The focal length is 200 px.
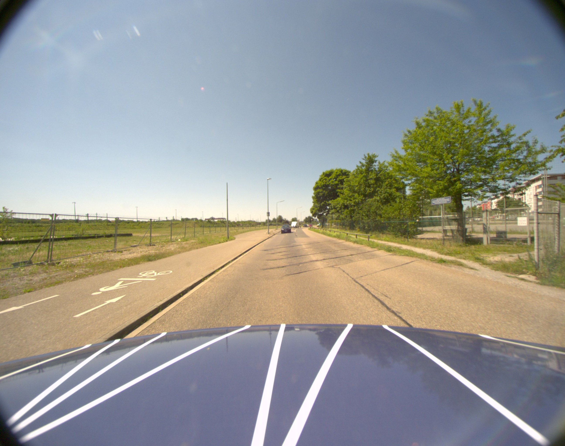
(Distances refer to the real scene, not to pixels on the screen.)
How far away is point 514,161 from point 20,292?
21411 mm

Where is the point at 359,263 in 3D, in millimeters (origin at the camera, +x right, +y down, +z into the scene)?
(3050, 1535, 7930)

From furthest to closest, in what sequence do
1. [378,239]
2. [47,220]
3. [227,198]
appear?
[227,198]
[378,239]
[47,220]

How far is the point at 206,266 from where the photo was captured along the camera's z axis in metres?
7.75

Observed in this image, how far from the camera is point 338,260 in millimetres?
8585

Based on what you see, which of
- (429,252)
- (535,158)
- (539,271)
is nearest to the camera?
(539,271)

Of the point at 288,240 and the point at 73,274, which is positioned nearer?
the point at 73,274

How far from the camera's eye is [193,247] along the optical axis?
14692 millimetres

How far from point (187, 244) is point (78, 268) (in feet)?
29.8

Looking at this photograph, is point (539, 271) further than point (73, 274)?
No

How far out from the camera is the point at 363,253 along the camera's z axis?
10.4 m

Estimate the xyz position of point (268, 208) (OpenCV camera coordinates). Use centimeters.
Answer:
(-230, -267, 3109)

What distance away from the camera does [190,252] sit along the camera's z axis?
11.6 m

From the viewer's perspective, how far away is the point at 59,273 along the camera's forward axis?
6.73 m

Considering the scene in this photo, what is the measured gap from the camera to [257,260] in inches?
363

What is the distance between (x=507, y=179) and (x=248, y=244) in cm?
1650

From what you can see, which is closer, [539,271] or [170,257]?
[539,271]

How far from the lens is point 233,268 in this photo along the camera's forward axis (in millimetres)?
7491

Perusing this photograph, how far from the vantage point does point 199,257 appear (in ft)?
31.7

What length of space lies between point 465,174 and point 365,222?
1131 cm

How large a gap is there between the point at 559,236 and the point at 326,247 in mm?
9105

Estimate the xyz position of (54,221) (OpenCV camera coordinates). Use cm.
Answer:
(-889, -16, 769)

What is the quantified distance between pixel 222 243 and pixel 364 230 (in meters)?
16.4
